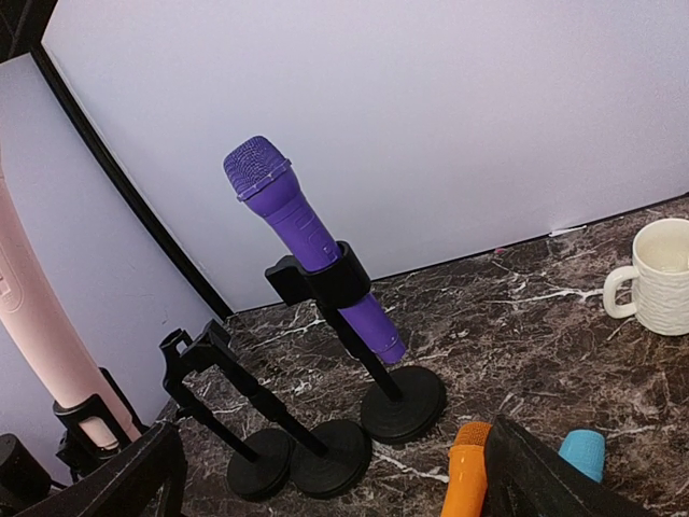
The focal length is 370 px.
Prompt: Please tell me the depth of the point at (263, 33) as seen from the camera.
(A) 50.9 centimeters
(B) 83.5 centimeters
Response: A

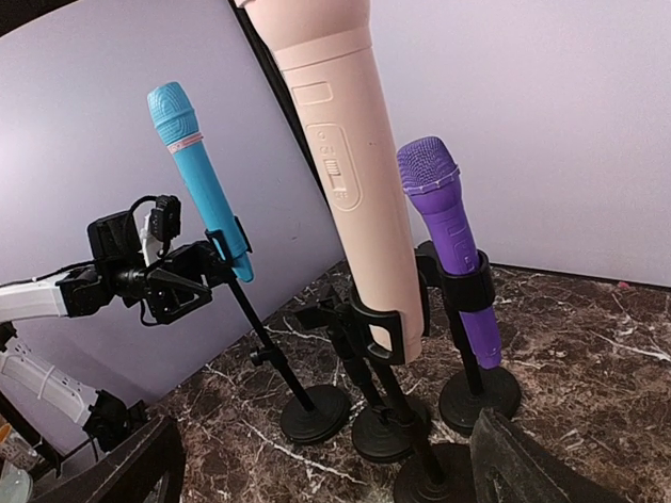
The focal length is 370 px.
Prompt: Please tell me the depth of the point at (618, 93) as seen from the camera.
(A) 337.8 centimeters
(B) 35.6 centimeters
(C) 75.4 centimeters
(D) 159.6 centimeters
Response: B

